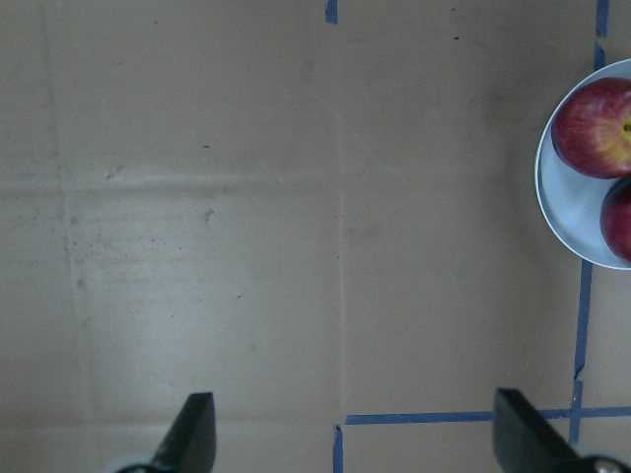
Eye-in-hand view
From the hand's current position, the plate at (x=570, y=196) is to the right.
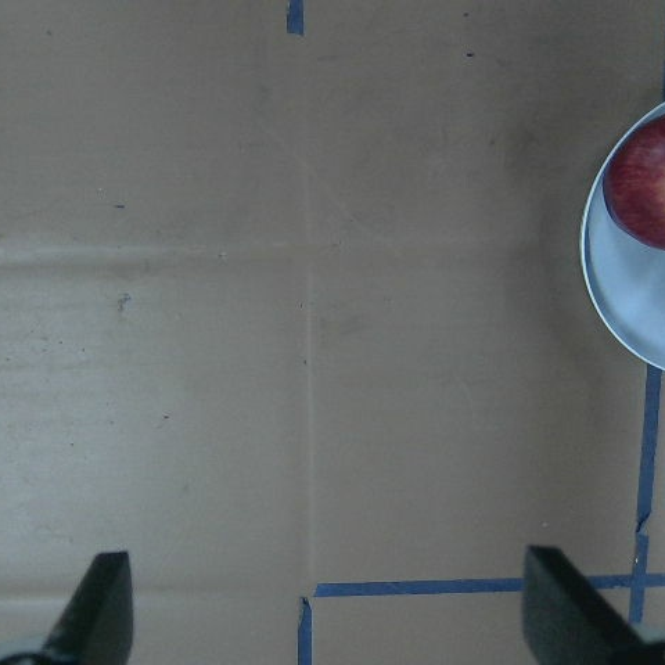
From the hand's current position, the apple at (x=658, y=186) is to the right.
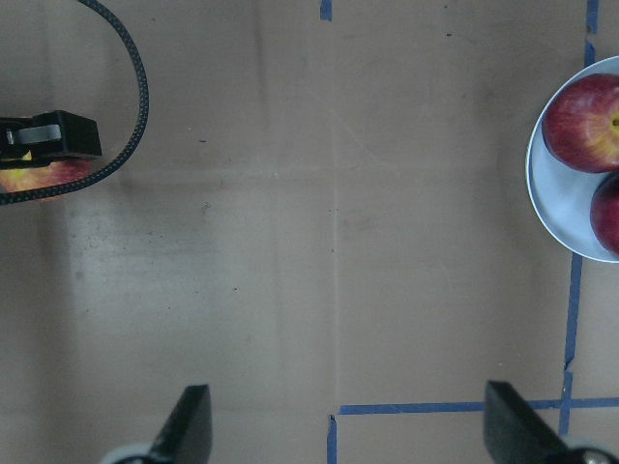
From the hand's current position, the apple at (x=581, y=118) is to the right.
